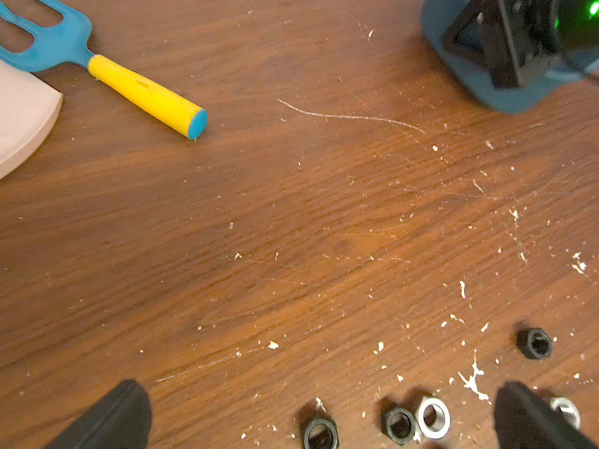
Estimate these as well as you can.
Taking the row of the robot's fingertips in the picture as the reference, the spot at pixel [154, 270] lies above it.
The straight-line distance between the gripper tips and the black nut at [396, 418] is 196 mm.
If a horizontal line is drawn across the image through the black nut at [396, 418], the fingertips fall above it.
